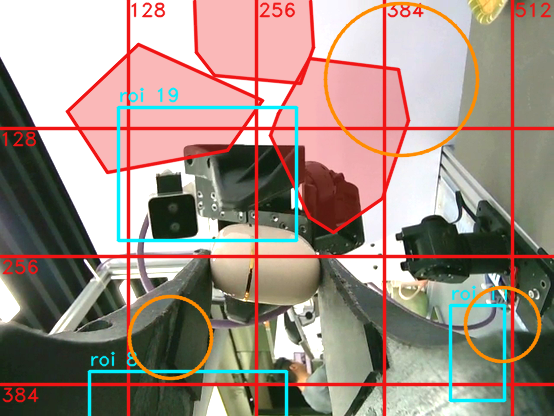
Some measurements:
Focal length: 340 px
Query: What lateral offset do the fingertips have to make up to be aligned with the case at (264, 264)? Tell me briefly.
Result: 0.001 m to the left, more or less.
